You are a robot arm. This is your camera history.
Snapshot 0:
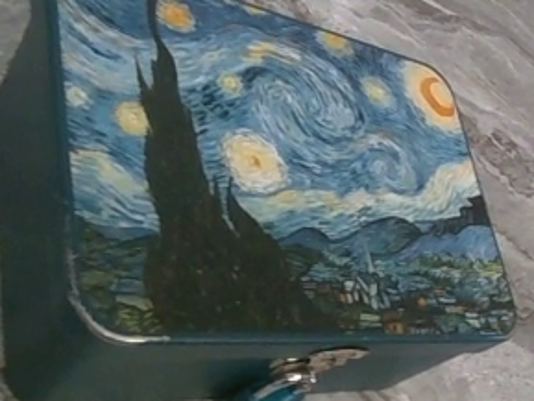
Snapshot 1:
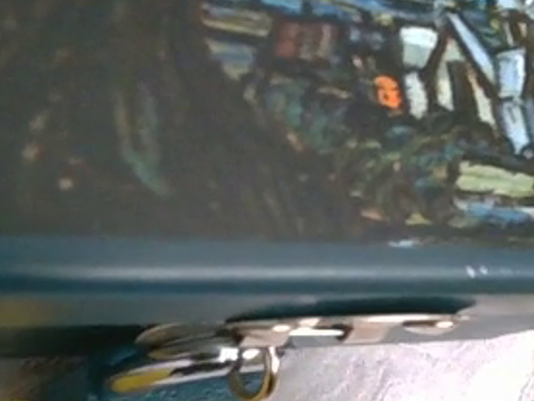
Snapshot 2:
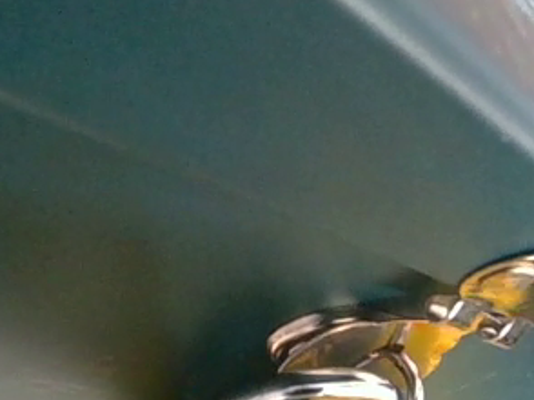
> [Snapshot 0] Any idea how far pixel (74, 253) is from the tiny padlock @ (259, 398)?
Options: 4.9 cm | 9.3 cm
9.3 cm
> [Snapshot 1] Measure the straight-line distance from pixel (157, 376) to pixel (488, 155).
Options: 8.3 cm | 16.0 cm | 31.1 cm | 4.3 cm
4.3 cm
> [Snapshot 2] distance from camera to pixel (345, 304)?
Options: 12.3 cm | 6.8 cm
6.8 cm
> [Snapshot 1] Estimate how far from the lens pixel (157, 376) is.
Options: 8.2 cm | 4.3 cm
8.2 cm
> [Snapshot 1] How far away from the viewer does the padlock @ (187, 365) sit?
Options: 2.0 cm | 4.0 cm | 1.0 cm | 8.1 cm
8.1 cm
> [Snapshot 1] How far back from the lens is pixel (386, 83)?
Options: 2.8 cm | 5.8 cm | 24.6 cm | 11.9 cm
5.8 cm
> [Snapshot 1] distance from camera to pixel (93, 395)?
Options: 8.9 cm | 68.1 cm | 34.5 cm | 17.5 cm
8.9 cm
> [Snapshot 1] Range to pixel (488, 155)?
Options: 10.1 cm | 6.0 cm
6.0 cm
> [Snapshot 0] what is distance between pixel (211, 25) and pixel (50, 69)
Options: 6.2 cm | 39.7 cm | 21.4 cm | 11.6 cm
6.2 cm
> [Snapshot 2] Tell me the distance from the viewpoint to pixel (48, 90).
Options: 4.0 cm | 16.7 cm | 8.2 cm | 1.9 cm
4.0 cm
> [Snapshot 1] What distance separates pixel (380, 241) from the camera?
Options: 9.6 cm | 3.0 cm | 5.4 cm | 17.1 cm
5.4 cm
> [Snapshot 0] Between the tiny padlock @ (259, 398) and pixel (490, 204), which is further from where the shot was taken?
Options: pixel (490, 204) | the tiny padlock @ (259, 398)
pixel (490, 204)
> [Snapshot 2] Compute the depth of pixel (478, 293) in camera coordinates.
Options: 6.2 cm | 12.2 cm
6.2 cm
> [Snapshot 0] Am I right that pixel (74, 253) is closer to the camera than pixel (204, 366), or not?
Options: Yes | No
Yes
